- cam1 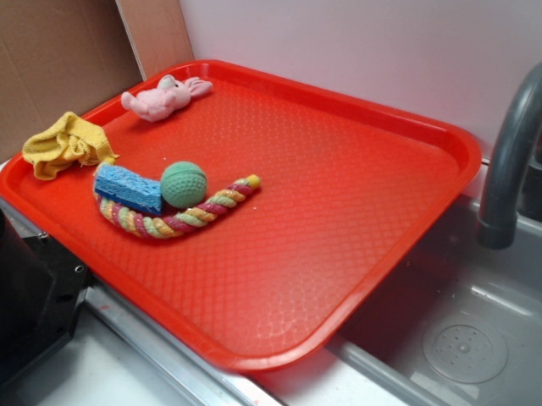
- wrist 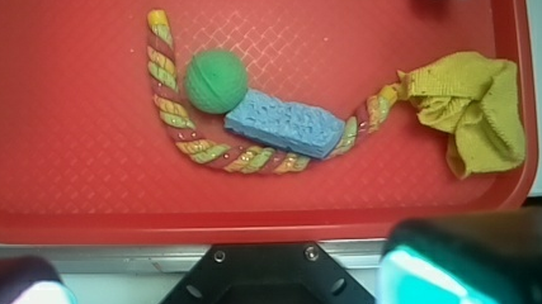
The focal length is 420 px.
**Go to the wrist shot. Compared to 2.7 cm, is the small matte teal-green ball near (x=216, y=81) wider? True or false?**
True.

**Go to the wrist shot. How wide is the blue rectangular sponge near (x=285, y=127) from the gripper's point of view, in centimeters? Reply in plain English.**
3.0 cm

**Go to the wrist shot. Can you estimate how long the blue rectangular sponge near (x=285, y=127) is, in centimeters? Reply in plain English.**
My estimate is 6.9 cm.

